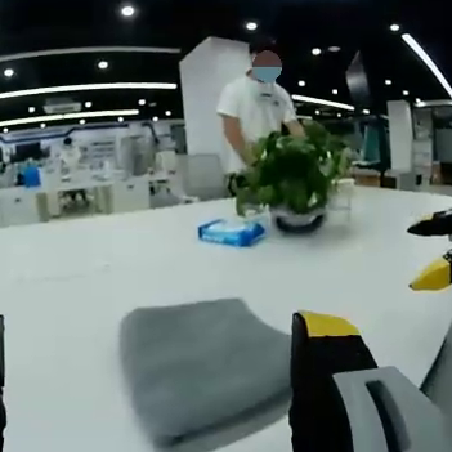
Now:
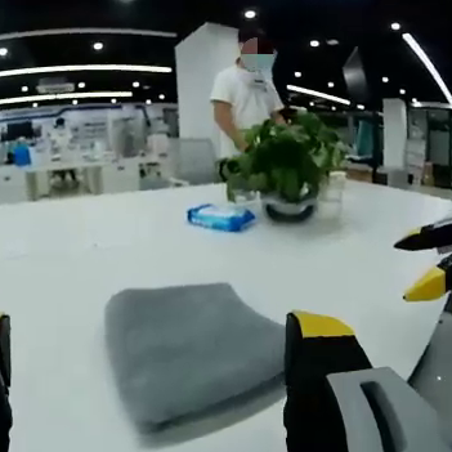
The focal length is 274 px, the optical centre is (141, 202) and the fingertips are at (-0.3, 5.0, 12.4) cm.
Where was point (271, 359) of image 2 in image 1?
[282, 371]
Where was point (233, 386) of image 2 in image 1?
[245, 399]
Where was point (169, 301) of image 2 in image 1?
[181, 318]
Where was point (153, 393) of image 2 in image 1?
[168, 408]
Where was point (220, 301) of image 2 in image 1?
[233, 317]
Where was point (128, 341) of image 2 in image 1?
[141, 359]
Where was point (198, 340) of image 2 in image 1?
[211, 355]
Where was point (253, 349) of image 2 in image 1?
[264, 362]
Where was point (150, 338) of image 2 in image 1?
[163, 355]
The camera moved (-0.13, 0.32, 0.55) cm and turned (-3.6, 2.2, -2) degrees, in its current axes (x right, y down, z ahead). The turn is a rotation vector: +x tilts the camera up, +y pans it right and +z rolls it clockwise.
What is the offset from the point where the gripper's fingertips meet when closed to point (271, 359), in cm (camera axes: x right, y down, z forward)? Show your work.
Match in image 1: (282, 371)
Lens distortion: too large to triangulate
Depth ≈ 20.8 cm
Right of the camera ≈ 12.4 cm
Down from the camera ≈ 15.1 cm
From the fingertips = (right, down, depth) - fingertips = (12.4, 15.1, 20.8) - (-0.3, 5.0, 12.4) = (12.7, 10.1, 8.4) cm
If I closed now, would that point be between the fingertips? no
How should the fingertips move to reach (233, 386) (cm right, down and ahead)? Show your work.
Match in image 1: (245, 399)
Lens distortion: too large to triangulate
Depth ≈ 18.9 cm
Right of the camera ≈ 8.1 cm
Down from the camera ≈ 16.2 cm
From the fingertips = (right, down, depth) - fingertips = (8.1, 16.2, 18.9) - (-0.3, 5.0, 12.4) = (8.4, 11.2, 6.5) cm
If I closed now, would that point be between the fingertips? no
